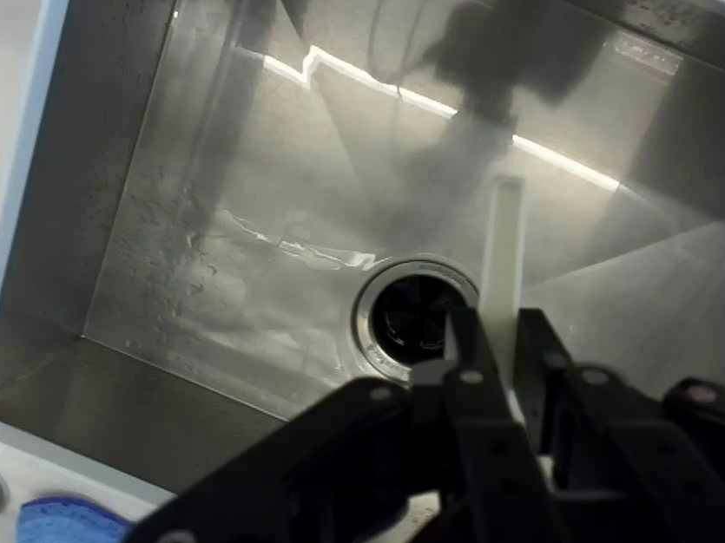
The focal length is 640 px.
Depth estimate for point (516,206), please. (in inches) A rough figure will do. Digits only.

6

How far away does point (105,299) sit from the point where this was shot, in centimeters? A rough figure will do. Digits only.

59

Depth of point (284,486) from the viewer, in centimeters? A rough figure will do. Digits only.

9

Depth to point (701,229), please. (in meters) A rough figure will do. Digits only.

0.51

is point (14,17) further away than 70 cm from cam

No

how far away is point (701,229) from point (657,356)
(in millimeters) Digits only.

113

